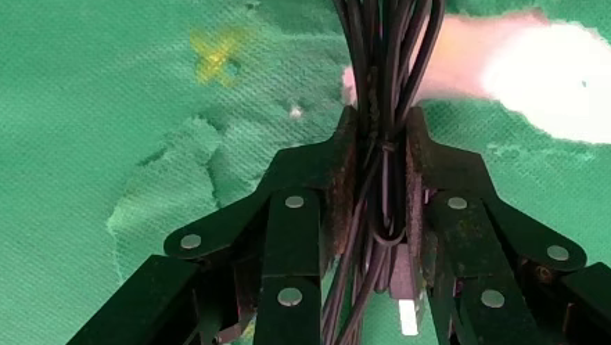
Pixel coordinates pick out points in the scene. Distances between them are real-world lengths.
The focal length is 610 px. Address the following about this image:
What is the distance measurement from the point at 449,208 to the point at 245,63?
0.243 ft

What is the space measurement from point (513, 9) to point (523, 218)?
72 mm

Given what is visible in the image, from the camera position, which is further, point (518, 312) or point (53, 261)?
point (53, 261)

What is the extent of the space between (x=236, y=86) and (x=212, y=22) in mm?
18

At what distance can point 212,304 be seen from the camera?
0.336 feet

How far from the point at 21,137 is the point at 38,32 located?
29 millimetres

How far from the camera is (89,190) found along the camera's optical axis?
169 millimetres

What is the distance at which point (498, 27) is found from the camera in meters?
0.157

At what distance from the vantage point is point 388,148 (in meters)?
0.144

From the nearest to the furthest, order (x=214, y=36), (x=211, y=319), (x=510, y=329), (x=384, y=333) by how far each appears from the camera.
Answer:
(x=510, y=329) → (x=211, y=319) → (x=214, y=36) → (x=384, y=333)

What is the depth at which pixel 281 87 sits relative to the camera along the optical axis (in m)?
0.161

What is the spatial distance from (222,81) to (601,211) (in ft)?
0.381

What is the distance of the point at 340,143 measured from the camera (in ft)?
0.440

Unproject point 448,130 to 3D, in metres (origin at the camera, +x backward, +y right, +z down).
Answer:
(-0.166, 0.040, -0.012)

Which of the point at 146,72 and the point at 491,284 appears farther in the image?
the point at 146,72

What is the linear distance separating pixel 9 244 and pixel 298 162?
9.6 centimetres

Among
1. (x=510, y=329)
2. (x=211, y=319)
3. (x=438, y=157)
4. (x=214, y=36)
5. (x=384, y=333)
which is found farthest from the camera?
(x=384, y=333)

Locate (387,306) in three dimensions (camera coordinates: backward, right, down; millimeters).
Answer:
(-180, 24, 39)

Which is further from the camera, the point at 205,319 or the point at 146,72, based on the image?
the point at 146,72

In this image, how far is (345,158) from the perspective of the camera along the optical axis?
0.129 meters

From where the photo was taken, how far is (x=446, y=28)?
0.513 ft

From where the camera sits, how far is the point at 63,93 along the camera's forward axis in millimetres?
160

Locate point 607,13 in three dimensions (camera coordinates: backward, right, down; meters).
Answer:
(-0.156, 0.082, -0.043)
